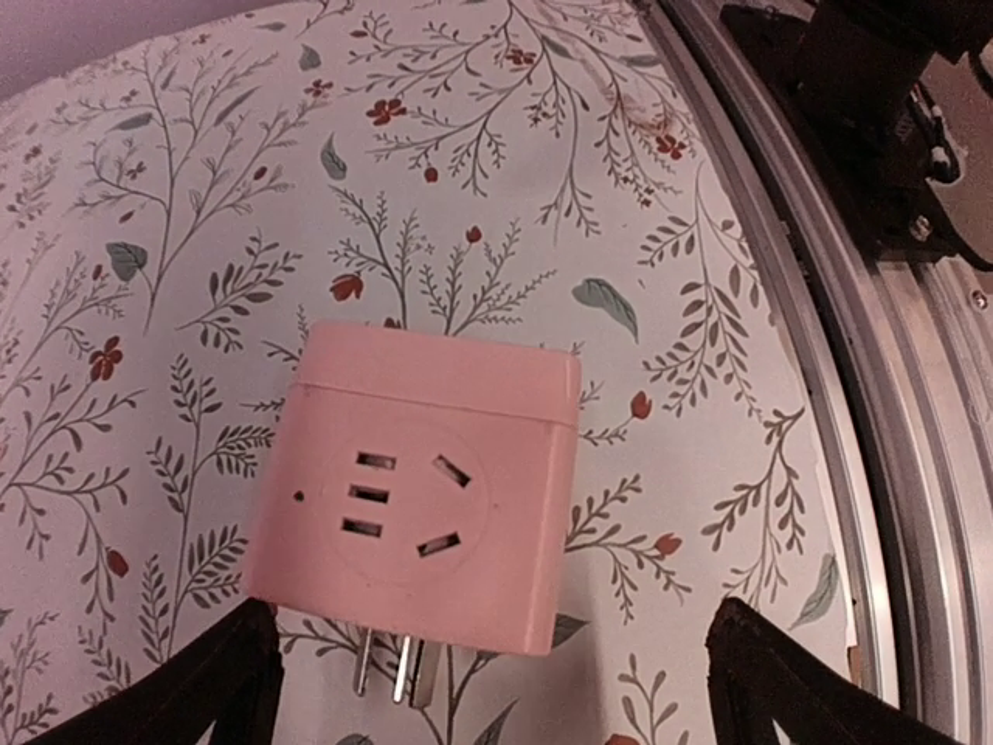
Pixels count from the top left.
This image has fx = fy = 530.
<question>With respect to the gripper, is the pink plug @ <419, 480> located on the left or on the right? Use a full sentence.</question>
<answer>Relative to the end effector, the pink plug @ <419, 480> falls on the left.</answer>
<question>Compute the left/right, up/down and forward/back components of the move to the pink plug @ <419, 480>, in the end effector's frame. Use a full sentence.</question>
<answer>Move 1.3 cm to the left, 2.9 cm up and 1.4 cm forward.</answer>
